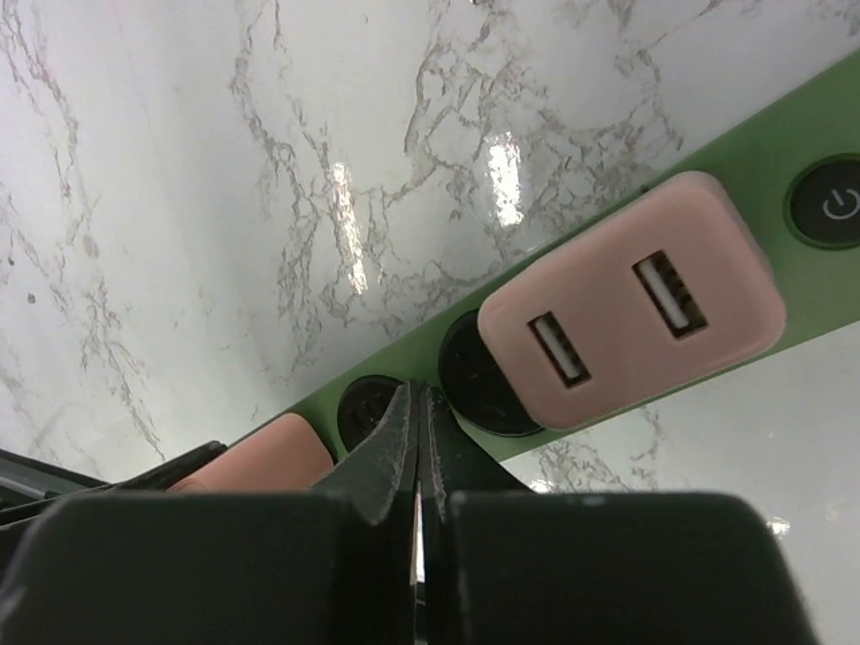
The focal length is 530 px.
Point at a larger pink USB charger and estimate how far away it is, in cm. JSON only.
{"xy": [659, 298], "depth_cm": 10.4}
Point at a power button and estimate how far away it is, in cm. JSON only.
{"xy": [825, 198], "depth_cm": 9.9}
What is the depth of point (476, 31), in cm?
14.7
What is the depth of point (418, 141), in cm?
16.7
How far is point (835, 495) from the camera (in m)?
0.145
